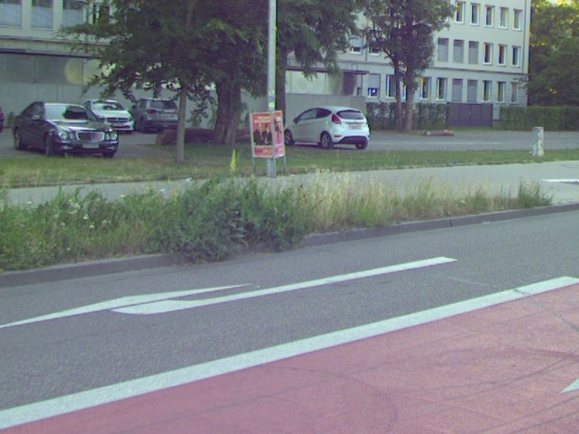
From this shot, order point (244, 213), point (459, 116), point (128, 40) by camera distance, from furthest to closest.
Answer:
point (459, 116)
point (128, 40)
point (244, 213)

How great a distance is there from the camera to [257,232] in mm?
8670

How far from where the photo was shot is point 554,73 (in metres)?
61.3

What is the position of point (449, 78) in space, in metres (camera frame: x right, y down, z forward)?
(13.43, -11.17, 61.41)

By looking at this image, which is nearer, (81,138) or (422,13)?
(81,138)

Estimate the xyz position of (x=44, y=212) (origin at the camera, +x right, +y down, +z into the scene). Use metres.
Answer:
(-2.58, -0.06, 8.07)

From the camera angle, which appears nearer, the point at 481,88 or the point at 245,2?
the point at 245,2

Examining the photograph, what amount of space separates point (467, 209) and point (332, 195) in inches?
96.3

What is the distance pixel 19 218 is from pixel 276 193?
316cm

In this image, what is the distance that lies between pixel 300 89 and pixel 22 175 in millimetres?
31905

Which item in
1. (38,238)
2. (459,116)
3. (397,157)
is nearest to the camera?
(38,238)

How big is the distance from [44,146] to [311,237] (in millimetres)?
12991

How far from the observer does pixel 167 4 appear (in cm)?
1872

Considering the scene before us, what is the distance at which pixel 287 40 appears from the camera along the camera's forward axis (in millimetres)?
22377

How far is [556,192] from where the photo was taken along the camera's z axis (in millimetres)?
13822

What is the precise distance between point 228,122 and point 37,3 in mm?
24497

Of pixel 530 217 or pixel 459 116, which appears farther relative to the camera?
pixel 459 116

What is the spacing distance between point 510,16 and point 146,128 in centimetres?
4219

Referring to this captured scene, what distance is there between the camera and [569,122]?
56025 millimetres

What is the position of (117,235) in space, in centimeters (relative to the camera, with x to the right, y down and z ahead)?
(-179, 17, 800)

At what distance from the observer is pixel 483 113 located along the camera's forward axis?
51609mm

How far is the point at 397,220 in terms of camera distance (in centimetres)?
1007

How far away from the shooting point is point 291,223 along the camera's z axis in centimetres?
897
